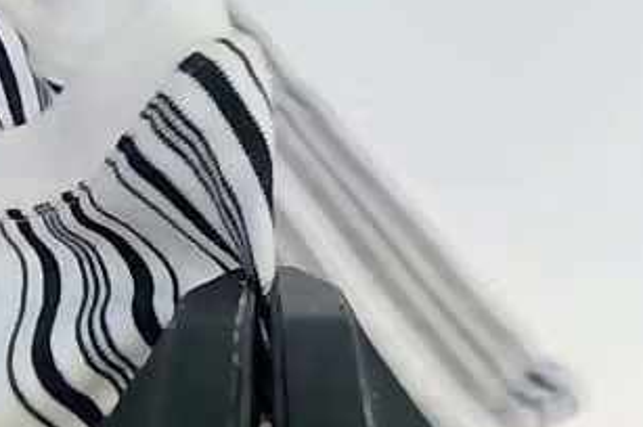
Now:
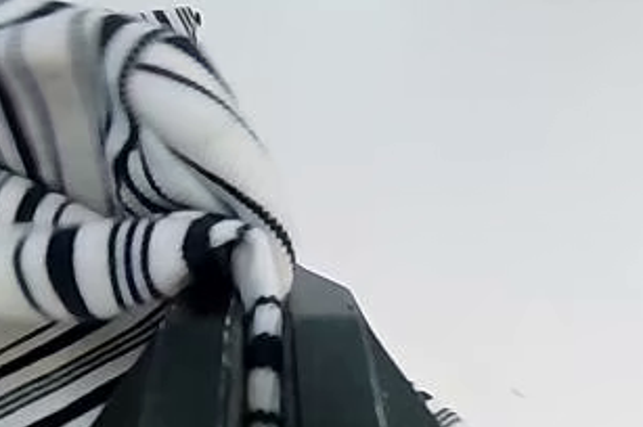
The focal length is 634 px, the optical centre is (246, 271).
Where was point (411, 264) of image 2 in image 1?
[383, 106]
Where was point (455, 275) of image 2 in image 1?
[421, 109]
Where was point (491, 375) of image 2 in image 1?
[454, 179]
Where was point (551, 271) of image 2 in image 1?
[506, 95]
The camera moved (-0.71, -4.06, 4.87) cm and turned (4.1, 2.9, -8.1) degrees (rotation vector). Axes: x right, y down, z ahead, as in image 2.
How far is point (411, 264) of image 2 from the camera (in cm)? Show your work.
Match in image 1: (383, 106)
Lens distortion: small
With the camera's turn undone = (383, 106) rotated by (-4.1, -2.9, 8.1) degrees = (366, 173)
Shift in y = 173 - 264 = -91 px
Pixels from centre = 173 - 271 = -98 px
Depth = (focal length * move down - pixels from centre * move ahead) / shift = (634 * (-4.06) - (-98) * 4.87) / (-91) = (-2574.04 - (-477.26)) / (-91) = -2096.78 / (-91) = 23.0 cm
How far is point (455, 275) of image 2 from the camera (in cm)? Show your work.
Match in image 1: (421, 109)
Lens distortion: small
With the camera's turn undone = (421, 109) rotated by (-4.1, -2.9, 8.1) degrees = (402, 181)
Shift in y = 181 - 275 = -94 px
Pixels from centre = 181 - 271 = -90 px
Depth = (focal length * move down - pixels from centre * move ahead) / shift = (634 * (-4.06) - (-90) * 4.87) / (-94) = (-2574.04 - (-438.3)) / (-94) = -2135.74 / (-94) = 22.7 cm
